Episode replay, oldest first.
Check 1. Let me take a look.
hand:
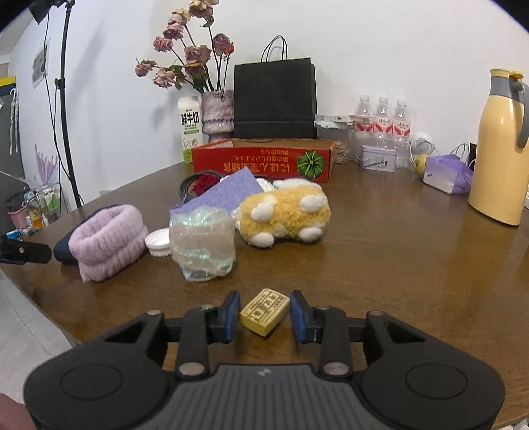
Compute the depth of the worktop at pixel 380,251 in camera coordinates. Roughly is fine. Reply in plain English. Roughly 250 mm.
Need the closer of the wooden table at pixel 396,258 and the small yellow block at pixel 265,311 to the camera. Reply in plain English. Looks like the small yellow block.
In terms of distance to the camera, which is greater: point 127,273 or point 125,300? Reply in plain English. It's point 127,273.
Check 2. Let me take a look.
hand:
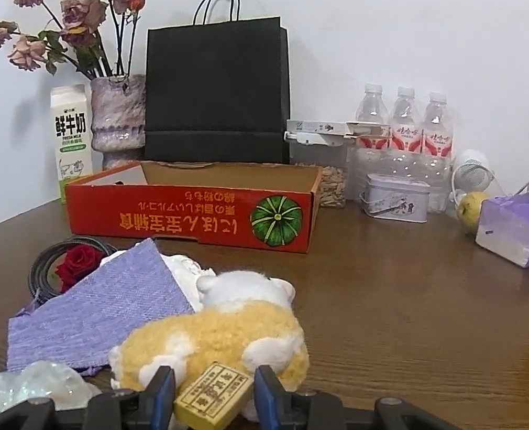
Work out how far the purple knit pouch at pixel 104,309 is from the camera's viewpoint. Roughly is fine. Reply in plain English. It's roughly 273 mm from the lens.
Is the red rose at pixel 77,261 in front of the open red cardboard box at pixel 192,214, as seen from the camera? Yes.
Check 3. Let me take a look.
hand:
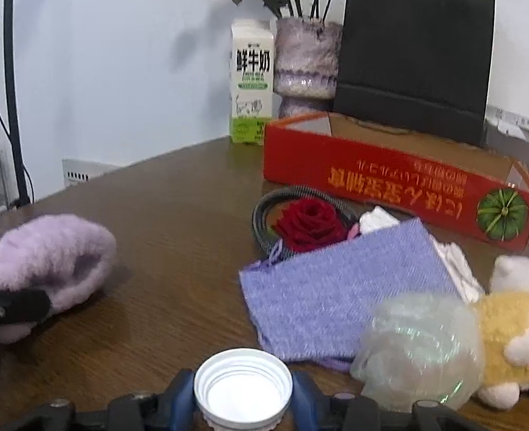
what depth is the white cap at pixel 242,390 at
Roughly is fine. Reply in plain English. 128 mm.
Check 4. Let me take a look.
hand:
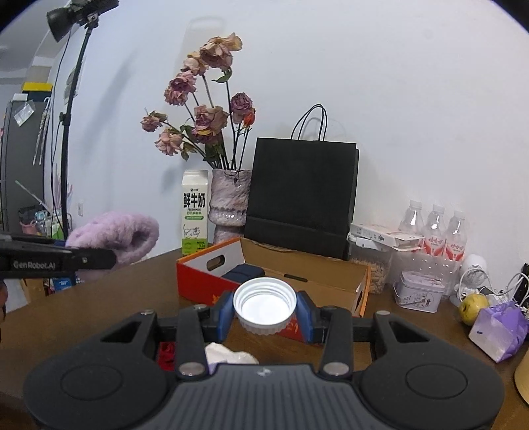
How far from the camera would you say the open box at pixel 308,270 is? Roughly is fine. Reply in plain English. It's about 561 mm away.
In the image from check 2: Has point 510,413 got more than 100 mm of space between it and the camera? Yes.
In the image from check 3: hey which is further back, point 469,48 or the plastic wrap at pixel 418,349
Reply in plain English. Point 469,48, I'd say.
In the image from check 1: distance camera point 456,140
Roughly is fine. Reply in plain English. Its depth is about 599 mm.
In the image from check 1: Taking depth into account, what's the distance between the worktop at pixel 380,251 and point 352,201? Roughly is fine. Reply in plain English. Roughly 164 mm.
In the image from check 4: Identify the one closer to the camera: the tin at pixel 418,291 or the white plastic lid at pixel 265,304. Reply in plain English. the white plastic lid
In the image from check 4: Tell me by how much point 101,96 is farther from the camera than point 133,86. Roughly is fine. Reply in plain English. Point 101,96 is farther by 133 mm.
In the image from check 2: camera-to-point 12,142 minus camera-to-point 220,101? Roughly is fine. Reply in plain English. It's 219 mm deeper.
